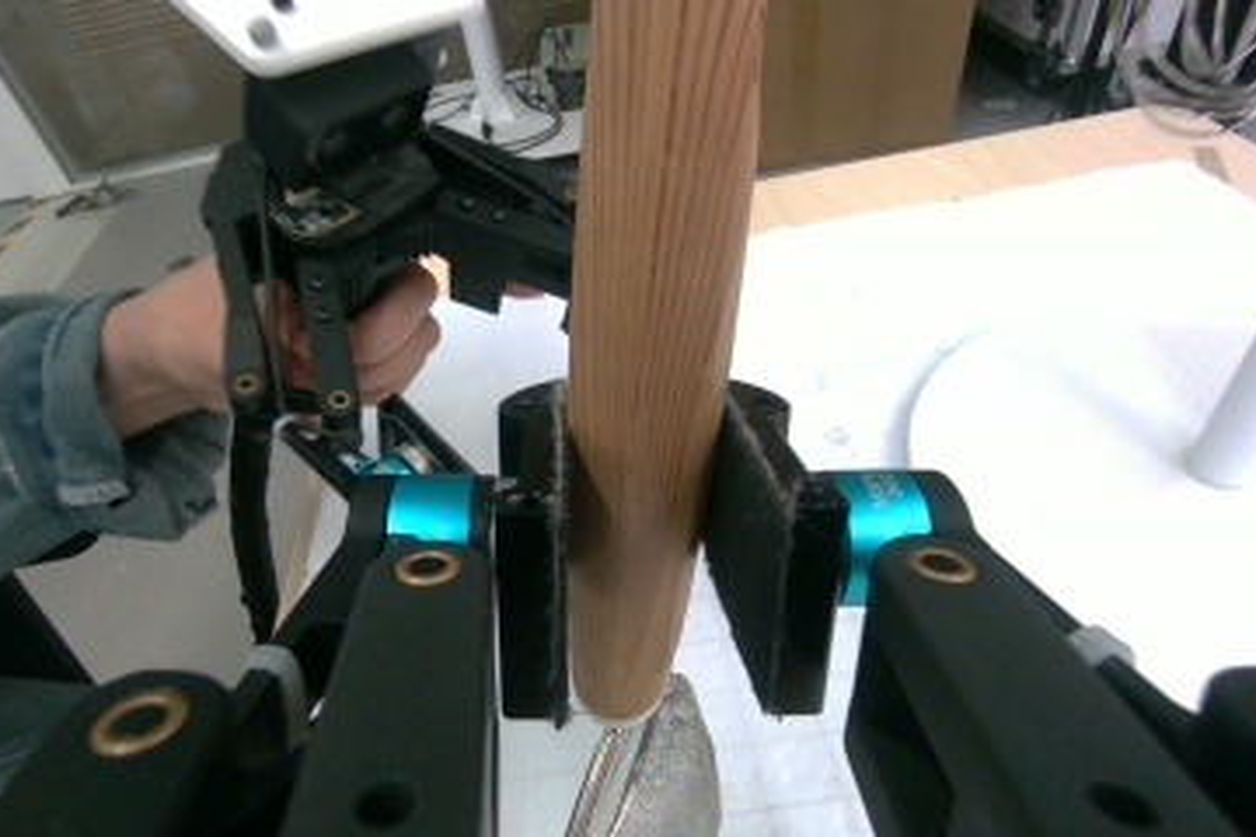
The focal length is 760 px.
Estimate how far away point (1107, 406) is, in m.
0.31
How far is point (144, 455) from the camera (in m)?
0.33
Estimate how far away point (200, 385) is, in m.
0.29
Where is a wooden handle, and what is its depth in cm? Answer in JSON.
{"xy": [675, 47], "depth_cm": 6.7}
